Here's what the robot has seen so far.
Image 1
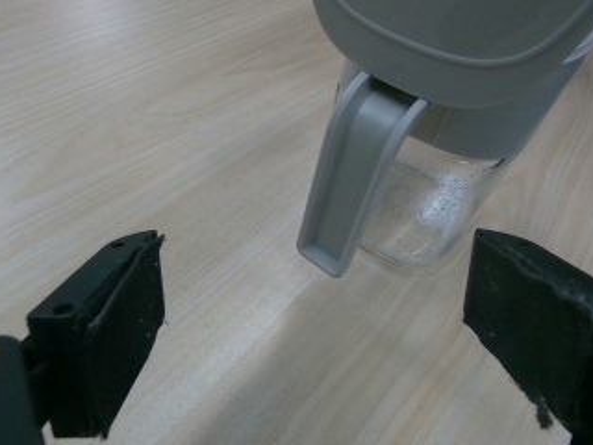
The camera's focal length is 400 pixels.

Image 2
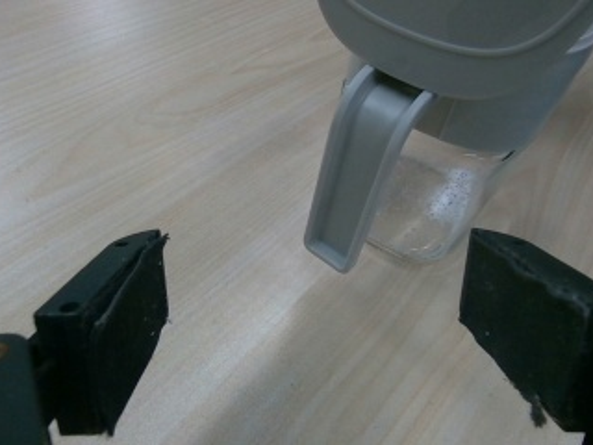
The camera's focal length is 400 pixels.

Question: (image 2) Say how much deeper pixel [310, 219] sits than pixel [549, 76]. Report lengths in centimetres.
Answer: Depth difference is 3.1 centimeters.

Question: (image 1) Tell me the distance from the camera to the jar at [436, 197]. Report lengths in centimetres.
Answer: Close to 16.5 centimeters.

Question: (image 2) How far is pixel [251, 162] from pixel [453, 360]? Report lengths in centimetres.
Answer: It comes to 14.2 centimeters.

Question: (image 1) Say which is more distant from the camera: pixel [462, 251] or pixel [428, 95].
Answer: It would be pixel [462, 251].

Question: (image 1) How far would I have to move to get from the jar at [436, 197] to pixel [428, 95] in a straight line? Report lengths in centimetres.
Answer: Around 6.1 centimeters.

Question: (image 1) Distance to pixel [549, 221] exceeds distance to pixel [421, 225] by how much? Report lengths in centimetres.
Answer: 5.2 centimeters, approximately.

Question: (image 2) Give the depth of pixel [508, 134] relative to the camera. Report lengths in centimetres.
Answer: Around 13.3 centimeters.

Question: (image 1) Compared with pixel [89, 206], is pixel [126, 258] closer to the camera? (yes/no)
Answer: yes

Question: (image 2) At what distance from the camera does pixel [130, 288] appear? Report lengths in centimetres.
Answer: It's 7.7 centimeters away.

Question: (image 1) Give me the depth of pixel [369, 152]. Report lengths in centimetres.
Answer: Pixel [369, 152] sits about 12.4 centimeters away.

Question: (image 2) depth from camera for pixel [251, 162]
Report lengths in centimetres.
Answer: Approximately 22.9 centimeters.

